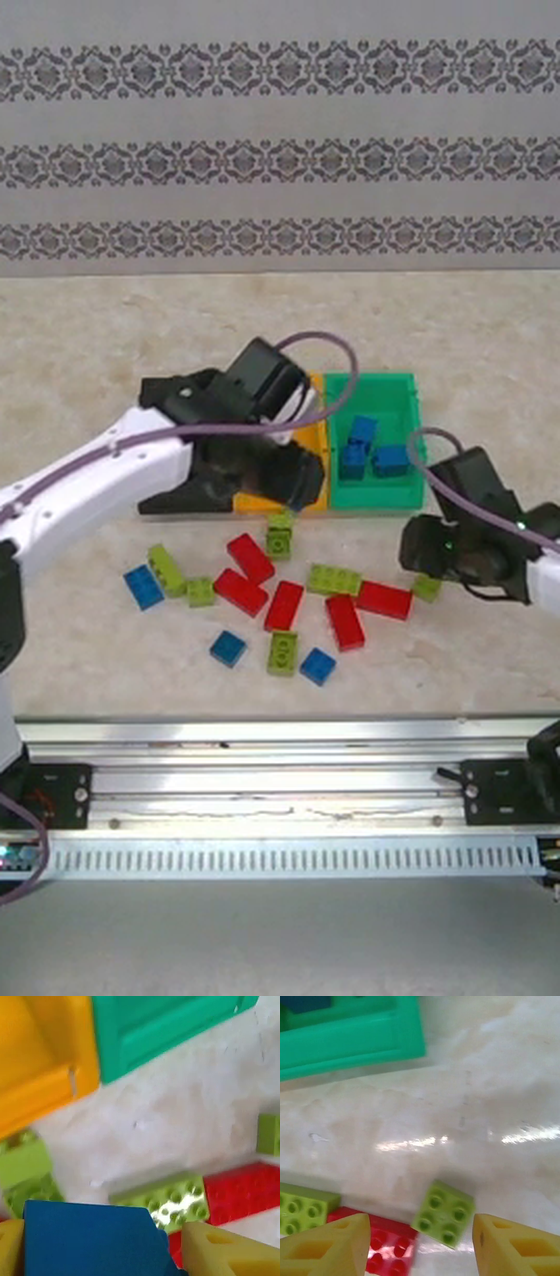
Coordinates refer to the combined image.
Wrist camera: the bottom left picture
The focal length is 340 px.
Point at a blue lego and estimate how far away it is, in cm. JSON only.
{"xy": [90, 1246], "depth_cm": 8.3}
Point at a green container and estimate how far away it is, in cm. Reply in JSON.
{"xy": [176, 1018], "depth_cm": 19.6}
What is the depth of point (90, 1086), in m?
0.193
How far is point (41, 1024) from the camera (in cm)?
20.7
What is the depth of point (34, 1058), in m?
0.215
